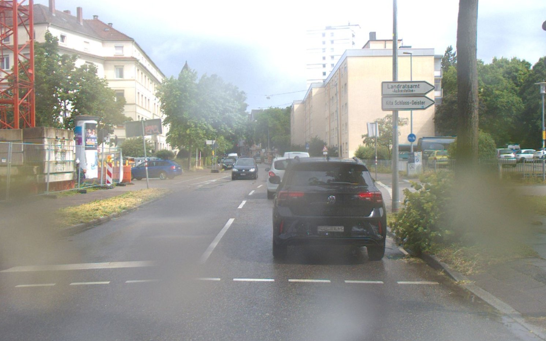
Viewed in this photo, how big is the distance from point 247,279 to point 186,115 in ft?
188

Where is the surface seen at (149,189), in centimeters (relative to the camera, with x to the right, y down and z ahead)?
(-566, 82, 2715)

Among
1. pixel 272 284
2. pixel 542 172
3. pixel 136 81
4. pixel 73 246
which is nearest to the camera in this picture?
pixel 272 284

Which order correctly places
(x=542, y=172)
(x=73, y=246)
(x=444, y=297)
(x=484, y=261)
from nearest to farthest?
(x=484, y=261) → (x=444, y=297) → (x=73, y=246) → (x=542, y=172)

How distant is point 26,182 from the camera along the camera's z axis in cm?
2711

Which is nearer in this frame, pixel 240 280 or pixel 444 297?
pixel 240 280

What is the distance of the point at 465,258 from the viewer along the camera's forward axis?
8.39 m

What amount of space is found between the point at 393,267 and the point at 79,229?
834cm

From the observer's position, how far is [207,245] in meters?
10.6

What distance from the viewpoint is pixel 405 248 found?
28.5 ft

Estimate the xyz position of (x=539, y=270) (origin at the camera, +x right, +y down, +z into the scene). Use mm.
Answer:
(3339, 1191, 7332)

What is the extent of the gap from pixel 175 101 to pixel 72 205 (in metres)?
45.0

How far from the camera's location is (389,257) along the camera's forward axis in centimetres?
925

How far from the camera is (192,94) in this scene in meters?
63.9

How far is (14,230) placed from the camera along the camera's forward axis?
1215 centimetres

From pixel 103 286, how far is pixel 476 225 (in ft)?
18.6

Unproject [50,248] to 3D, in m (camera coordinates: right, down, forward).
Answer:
(-4.15, 1.38, 11.13)

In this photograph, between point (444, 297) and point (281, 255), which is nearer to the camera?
point (281, 255)

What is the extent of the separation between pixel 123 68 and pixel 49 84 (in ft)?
132

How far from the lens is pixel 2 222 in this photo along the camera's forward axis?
13.8 meters

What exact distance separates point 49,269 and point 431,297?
19.3 ft

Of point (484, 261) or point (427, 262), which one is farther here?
point (427, 262)

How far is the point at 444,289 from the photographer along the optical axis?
9.36 meters
